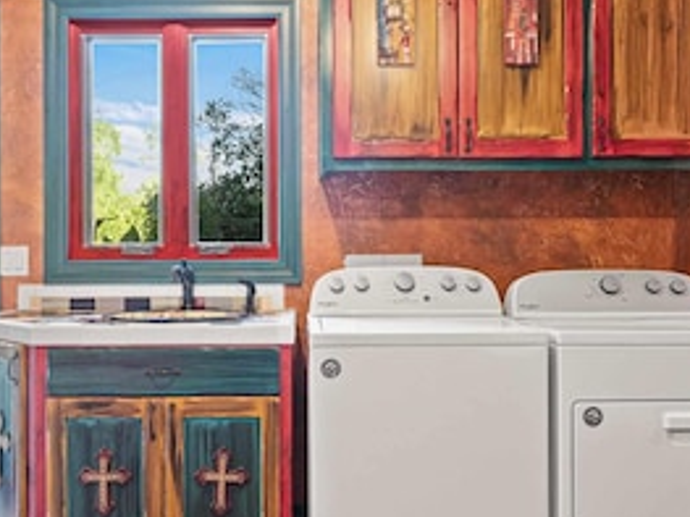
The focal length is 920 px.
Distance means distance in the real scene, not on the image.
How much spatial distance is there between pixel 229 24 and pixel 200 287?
1.00 m

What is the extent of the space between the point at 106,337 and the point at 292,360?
589 millimetres

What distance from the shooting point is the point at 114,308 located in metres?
3.40

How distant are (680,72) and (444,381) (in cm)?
136

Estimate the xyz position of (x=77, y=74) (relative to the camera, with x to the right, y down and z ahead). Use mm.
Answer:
(-1022, -700, 3462)

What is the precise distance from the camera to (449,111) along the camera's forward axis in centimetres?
305

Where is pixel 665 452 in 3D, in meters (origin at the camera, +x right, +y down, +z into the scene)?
(0.88, 0.53, 2.57)

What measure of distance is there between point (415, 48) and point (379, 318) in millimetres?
898

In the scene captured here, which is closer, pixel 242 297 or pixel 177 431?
pixel 177 431

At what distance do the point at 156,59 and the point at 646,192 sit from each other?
6.31 feet

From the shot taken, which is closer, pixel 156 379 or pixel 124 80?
pixel 156 379

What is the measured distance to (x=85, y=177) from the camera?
349 centimetres

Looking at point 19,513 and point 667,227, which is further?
point 667,227

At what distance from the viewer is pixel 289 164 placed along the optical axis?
11.3 feet

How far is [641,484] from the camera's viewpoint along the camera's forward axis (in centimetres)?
257

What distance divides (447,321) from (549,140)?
69 centimetres

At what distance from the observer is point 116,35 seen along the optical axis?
347cm

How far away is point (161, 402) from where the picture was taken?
2.86 metres

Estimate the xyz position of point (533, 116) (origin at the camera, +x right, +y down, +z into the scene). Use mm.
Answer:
(622, -469, 3069)

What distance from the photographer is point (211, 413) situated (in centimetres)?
287

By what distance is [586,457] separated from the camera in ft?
8.39
